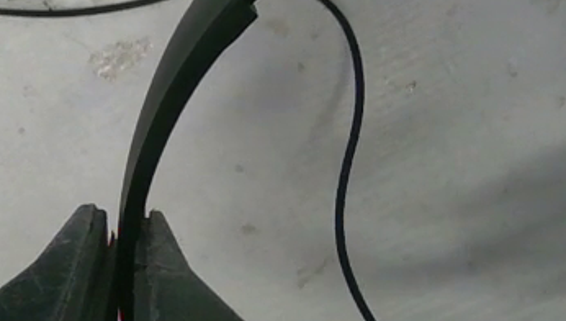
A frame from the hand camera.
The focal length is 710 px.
In the depth comparison of the point at x=283, y=51 and the point at x=319, y=316, the closer one is the point at x=283, y=51.
Of the point at x=74, y=282 and the point at x=532, y=48, the shallower in depth is the point at x=74, y=282.
Seen from the camera, the point at x=478, y=251 lies at a depth of 25.0 centimeters.
Between the point at x=283, y=51 and the point at x=532, y=48, the distance is 7.3 centimeters.
The depth of the point at x=327, y=171 is 24.0 centimeters.
The point at x=365, y=303 has a depth from the camera of 25.8 centimeters.
